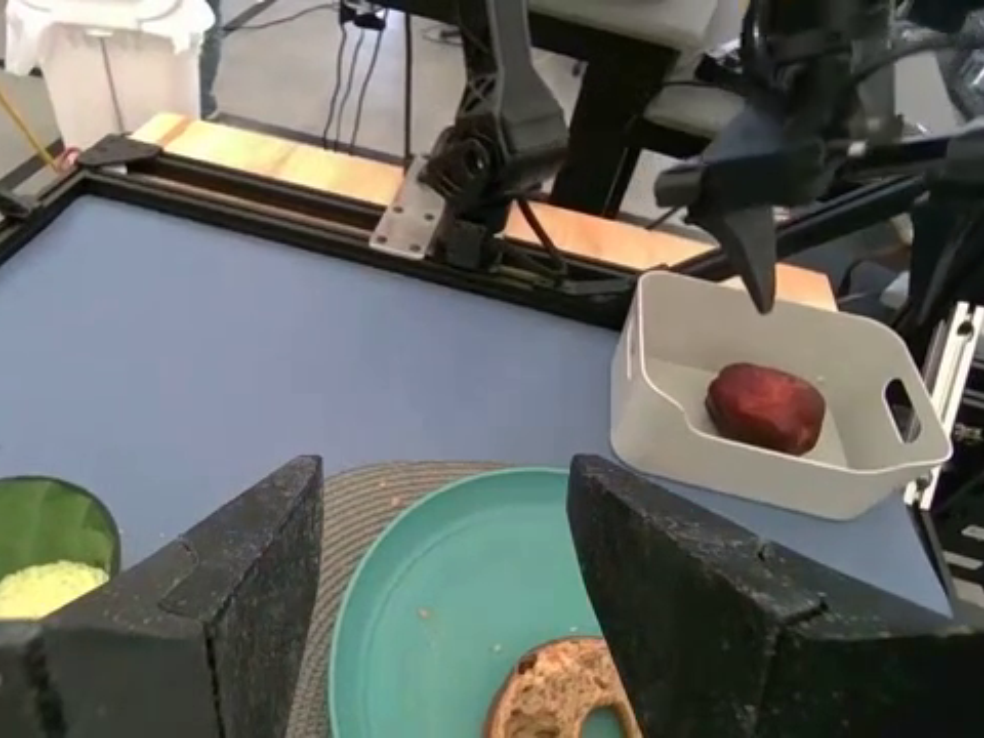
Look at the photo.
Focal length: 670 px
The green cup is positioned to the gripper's left.
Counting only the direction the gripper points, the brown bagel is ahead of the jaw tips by 15.9 centimeters.
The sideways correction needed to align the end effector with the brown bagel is 7.3 centimeters right.
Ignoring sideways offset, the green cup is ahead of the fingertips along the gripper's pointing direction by 15.7 centimeters.
